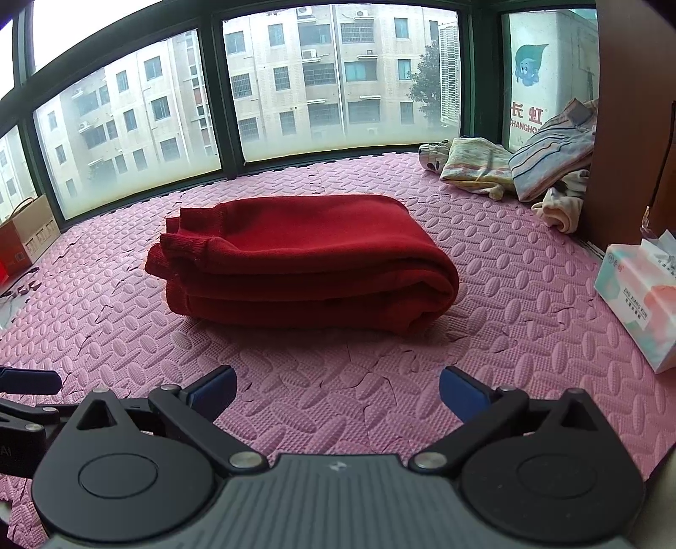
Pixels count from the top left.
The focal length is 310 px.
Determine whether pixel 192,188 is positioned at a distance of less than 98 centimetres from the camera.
yes
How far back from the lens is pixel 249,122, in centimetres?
roughly 63.9 centimetres
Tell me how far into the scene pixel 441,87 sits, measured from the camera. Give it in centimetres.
roughly 63.2 centimetres
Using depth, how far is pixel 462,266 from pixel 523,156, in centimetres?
roughly 28.7 centimetres
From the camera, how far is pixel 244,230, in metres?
roughly 0.273 metres
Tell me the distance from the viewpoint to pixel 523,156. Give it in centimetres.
roughly 41.3 centimetres
